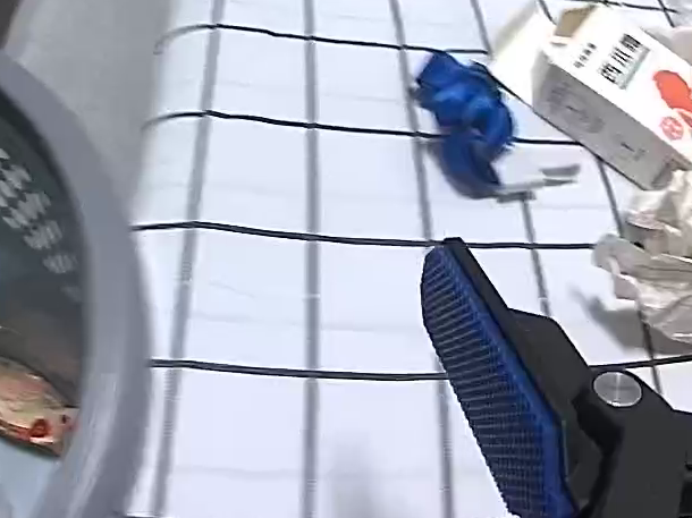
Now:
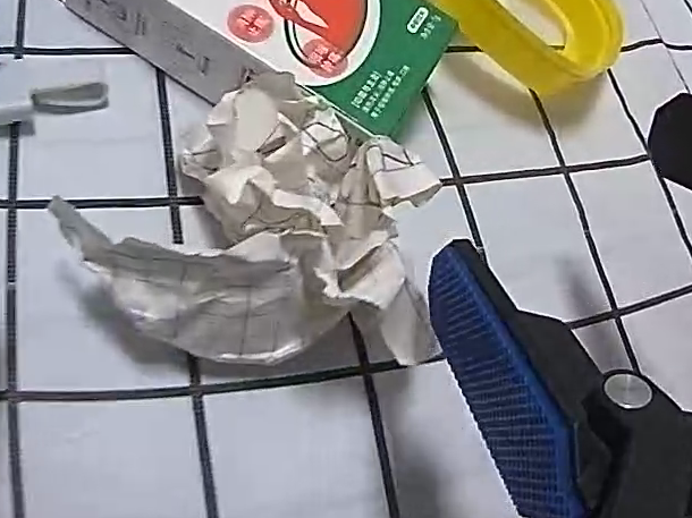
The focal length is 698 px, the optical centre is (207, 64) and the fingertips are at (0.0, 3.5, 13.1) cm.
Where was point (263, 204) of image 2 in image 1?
out of view
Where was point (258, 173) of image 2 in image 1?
out of view
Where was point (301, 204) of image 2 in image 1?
out of view
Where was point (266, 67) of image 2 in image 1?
[686, 157]
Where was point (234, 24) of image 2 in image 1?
[663, 128]
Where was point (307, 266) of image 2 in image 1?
out of view
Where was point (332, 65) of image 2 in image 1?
out of view
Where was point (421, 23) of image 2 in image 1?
out of view
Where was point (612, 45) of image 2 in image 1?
out of view
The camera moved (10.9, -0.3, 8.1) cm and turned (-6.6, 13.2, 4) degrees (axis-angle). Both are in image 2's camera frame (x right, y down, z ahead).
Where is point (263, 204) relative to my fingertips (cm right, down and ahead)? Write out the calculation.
Same point in image 1: out of view, so can't triangulate
Estimated depth ~ 12.4 cm
Right of the camera = (x - centre x) * depth / focal length = (263 - 207) * 12.4 / 698 = 1.0 cm
Down from the camera = (y - centre y) * depth / focal length = (204 - 64) * 12.4 / 698 = 2.5 cm
Offset = (right, down, depth) - fingertips = (1.0, 2.5, 12.4) - (0.0, 3.5, 13.1) = (1.0, -1.0, -0.7) cm
Between the fingers? maybe
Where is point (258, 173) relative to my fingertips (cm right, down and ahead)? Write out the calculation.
Same point in image 1: out of view, so can't triangulate
Estimated depth ~ 12.8 cm
Right of the camera = (x - centre x) * depth / focal length = (258 - 207) * 12.8 / 698 = 0.9 cm
Down from the camera = (y - centre y) * depth / focal length = (173 - 64) * 12.8 / 698 = 2.0 cm
Offset = (right, down, depth) - fingertips = (0.9, 2.0, 12.8) - (0.0, 3.5, 13.1) = (0.9, -1.5, -0.3) cm
Between the fingers? maybe
